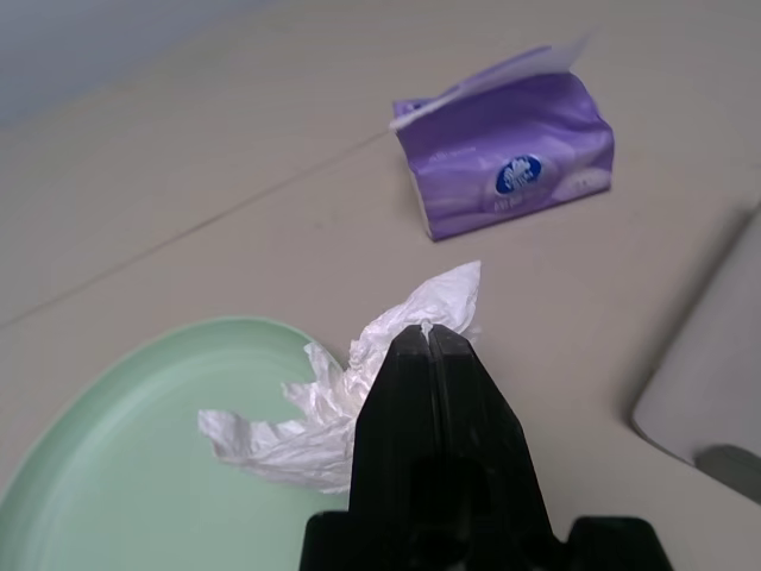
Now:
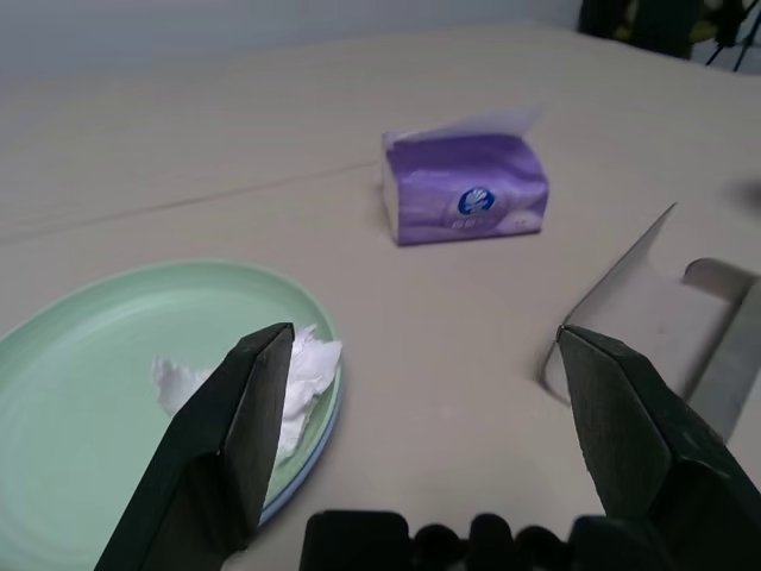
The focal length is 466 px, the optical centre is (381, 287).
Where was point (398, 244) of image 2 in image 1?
[434, 239]
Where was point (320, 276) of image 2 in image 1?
[348, 300]
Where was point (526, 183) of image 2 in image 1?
[581, 135]
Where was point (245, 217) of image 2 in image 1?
[264, 232]
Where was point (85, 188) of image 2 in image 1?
[111, 226]
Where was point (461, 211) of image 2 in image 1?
[501, 190]
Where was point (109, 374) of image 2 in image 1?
[143, 464]
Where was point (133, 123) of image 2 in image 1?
[150, 133]
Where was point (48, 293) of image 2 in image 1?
[87, 363]
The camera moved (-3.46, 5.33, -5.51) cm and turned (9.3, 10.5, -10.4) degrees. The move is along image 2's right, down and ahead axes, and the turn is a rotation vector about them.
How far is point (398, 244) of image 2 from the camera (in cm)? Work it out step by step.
In image 1: (434, 239)
Lens distortion: small
With the camera's turn undone = (434, 239) rotated by (-9.3, -10.5, 10.4) degrees = (349, 317)
Parallax in y = 317 - 244 = 73 px
Pixels from centre = 317 - 287 = 30 px
Depth = (focal length × move down - pixels from centre × move ahead) / parallax = (466 × 5.33 - 30 × (-5.51)) / 73 = (2483.78 - (-165.3)) / 73 = 2649.08 / 73 = 36.3 cm
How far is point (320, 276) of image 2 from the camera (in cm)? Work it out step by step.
In image 1: (348, 300)
Lens distortion: small
With the camera's turn undone = (348, 300) rotated by (-9.3, -10.5, 10.4) degrees = (250, 364)
Parallax in y = 364 - 276 = 88 px
Pixels from centre = 364 - 287 = 77 px
Depth = (focal length × move down - pixels from centre × move ahead) / parallax = (466 × 5.33 - 77 × (-5.51)) / 88 = (2483.78 - (-424.27)) / 88 = 2908.05 / 88 = 33.0 cm
